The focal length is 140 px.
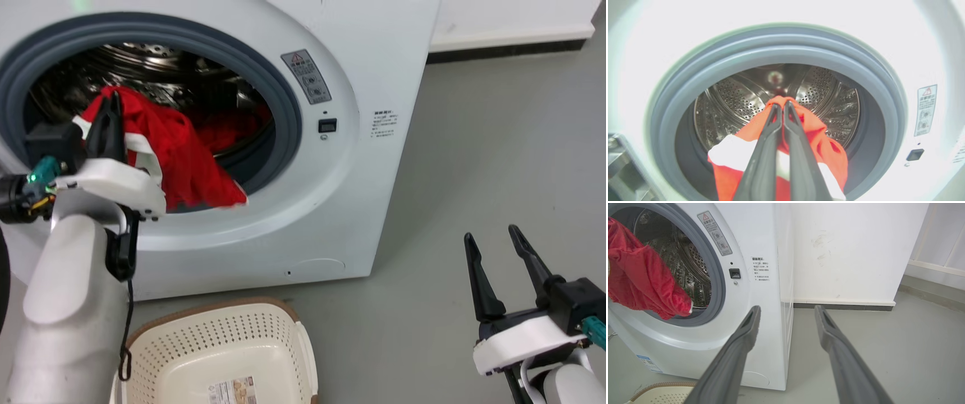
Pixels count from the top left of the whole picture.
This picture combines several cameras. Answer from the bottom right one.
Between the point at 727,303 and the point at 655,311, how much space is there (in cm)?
17.2

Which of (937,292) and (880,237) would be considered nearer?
(880,237)

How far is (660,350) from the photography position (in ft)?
1.539

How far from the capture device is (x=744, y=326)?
0.089m

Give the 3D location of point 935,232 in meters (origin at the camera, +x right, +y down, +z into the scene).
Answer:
(1.171, -0.539, 0.996)

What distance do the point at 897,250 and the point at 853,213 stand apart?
0.323 m

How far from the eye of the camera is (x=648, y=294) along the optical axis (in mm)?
283

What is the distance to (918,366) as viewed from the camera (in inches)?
23.28

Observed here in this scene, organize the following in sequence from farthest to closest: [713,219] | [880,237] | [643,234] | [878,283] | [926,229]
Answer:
[926,229]
[878,283]
[880,237]
[643,234]
[713,219]

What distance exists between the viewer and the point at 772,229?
22.9cm

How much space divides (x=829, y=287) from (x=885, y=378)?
0.562m

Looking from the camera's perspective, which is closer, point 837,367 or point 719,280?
point 837,367

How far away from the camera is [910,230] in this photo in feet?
2.226

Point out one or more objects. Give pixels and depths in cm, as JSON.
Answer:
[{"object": "dark skirting strip", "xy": [845, 306], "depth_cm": 96.8}]

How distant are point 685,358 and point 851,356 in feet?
1.951

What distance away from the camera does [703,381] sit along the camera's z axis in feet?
0.186

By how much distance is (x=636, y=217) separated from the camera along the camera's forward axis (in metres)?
0.329

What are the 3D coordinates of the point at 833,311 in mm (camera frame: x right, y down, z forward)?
(340, 67, 985)
